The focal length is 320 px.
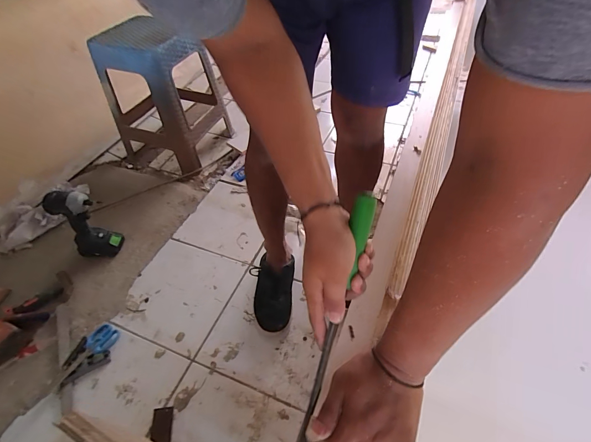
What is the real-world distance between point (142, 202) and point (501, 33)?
3.912 feet

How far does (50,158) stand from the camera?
1.23 meters

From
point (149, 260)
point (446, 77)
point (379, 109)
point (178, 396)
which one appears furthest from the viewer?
point (149, 260)

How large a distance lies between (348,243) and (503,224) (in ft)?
0.52

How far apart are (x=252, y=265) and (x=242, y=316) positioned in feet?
0.53

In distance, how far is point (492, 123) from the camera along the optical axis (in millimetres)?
184

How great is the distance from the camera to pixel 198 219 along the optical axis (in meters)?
1.11

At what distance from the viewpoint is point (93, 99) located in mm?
1432

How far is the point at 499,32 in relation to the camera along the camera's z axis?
0.16 meters

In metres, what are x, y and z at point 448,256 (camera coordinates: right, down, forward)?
(0.108, 0.025, 0.222)

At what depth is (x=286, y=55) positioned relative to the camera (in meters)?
0.36

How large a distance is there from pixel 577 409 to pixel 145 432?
1.12m

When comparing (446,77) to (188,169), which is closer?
(446,77)

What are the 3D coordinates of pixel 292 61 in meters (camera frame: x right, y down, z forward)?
(-0.004, -0.183, 0.362)

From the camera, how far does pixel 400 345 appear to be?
0.976ft

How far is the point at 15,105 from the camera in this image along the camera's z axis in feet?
3.83

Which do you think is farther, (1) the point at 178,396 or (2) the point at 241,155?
(2) the point at 241,155

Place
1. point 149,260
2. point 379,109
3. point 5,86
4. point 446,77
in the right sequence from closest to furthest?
point 379,109, point 446,77, point 149,260, point 5,86

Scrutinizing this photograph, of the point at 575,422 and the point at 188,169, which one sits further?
the point at 188,169

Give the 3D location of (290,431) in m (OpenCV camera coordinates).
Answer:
(-0.010, 0.451, 0.676)

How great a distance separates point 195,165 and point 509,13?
48.76 inches

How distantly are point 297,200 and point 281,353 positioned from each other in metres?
0.56

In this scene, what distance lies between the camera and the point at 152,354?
801 mm
